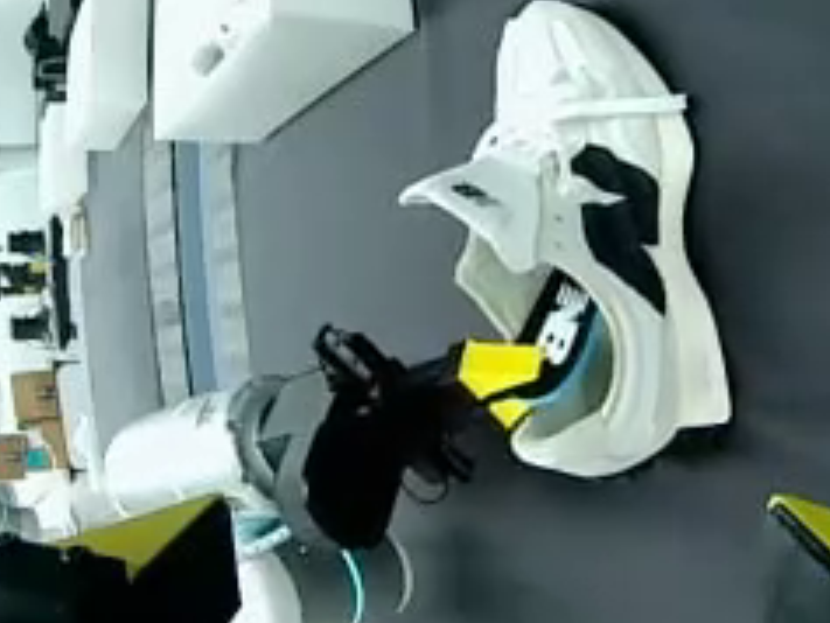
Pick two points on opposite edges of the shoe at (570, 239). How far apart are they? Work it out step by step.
Real size ≈ 14.0 cm
Opposite edges: (465, 289), (687, 186)
Size in the image = √((687 - 465)² + (289 - 186)²) = 245 px
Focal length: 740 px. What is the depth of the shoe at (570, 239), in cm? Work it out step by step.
Distance = focal length × real size / size in the image = 740 × 14.0 / 245 = 42.3 cm
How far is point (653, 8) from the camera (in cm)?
43.5
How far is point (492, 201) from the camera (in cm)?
36.2
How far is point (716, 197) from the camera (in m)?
0.41
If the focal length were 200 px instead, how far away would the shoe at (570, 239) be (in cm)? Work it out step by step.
Distance = focal length × real size / size in the image = 200 × 14.0 / 245 = 11.4 cm
